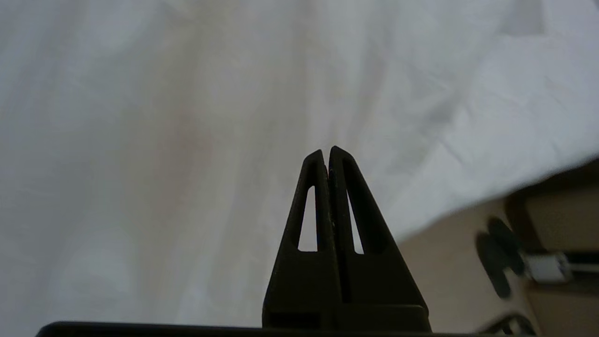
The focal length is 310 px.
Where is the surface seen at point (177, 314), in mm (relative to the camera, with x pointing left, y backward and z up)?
(110, -272, -128)

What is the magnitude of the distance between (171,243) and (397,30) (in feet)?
1.44

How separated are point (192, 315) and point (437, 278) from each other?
42.12 inches

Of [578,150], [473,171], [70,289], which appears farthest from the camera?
[578,150]

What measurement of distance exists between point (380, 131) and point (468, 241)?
3.464 feet

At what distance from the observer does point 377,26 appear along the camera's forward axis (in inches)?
17.72

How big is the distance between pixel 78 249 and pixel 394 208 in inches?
13.43

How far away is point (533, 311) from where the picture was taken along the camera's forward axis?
4.319ft

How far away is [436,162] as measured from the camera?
17.67 inches

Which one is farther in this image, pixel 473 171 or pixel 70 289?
pixel 473 171

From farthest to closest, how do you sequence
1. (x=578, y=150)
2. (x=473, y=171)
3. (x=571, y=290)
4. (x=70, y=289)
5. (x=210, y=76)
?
1. (x=571, y=290)
2. (x=578, y=150)
3. (x=473, y=171)
4. (x=210, y=76)
5. (x=70, y=289)

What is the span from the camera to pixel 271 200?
31.1cm

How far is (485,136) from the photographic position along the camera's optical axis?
0.52 meters

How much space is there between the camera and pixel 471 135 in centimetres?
50.0

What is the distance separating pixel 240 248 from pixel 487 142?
18.29 inches

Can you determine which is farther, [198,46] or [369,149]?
[369,149]

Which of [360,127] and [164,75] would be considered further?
[360,127]

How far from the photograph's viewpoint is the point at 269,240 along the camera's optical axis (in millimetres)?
309

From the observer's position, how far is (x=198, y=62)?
0.28m

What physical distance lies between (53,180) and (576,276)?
5.371ft

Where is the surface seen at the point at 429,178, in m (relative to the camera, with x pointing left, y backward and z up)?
(-0.188, -0.439, -0.008)

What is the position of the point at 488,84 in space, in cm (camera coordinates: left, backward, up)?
(-35.6, -56.8, 16.5)

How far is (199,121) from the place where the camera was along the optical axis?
27.9 centimetres
